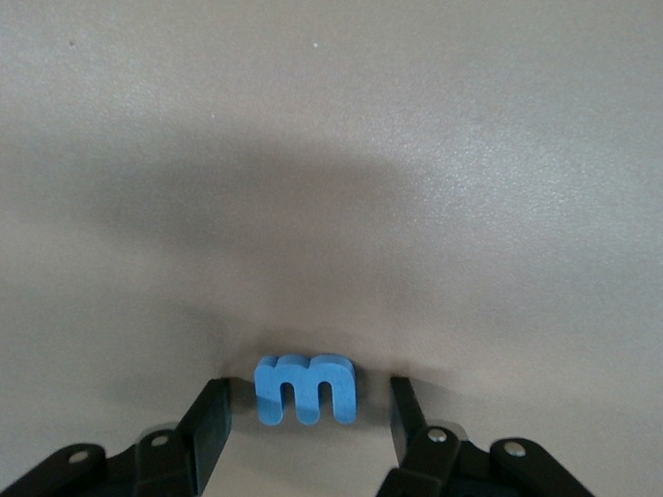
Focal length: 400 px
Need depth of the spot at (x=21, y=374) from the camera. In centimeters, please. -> Roughly 15.7 cm.
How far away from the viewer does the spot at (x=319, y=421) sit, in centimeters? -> Roughly 15.5 cm.
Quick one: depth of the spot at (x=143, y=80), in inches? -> Roughly 5.4 in.
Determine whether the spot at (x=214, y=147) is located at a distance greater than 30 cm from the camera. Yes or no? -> No.
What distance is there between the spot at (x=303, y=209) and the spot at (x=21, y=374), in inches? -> Roughly 5.1 in.
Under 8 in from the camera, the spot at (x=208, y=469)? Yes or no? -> Yes.
